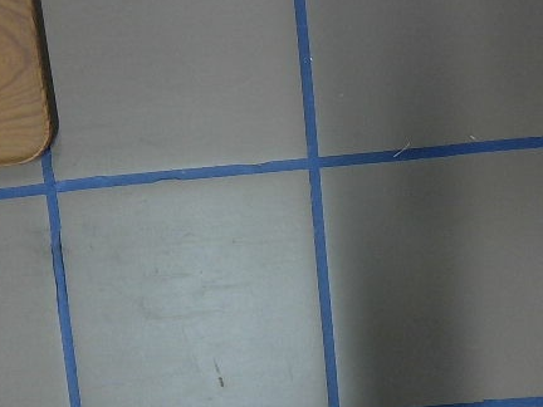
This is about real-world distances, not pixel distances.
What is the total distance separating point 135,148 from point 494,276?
0.348 metres

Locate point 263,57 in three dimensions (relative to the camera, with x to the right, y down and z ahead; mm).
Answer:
(-7, -131, 525)

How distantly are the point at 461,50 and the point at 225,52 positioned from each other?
0.691 feet

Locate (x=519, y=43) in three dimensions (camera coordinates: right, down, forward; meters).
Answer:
(0.220, -0.142, 0.506)

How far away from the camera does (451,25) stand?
51.0 cm

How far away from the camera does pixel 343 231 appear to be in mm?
527

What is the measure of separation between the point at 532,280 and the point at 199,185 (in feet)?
1.037

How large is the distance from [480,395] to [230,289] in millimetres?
251

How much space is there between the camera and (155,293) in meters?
0.544

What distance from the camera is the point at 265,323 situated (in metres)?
0.537

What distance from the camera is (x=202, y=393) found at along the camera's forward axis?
21.45 inches

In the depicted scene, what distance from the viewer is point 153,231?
21.29 inches

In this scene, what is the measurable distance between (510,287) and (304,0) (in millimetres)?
319

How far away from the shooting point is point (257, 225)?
533 mm

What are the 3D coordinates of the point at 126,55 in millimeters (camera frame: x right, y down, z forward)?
(-130, -133, 535)

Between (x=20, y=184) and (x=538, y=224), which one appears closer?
(x=538, y=224)

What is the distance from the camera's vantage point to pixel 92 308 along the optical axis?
54.9cm

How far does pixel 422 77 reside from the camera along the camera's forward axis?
1.687 feet

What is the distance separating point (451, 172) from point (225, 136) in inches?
8.15
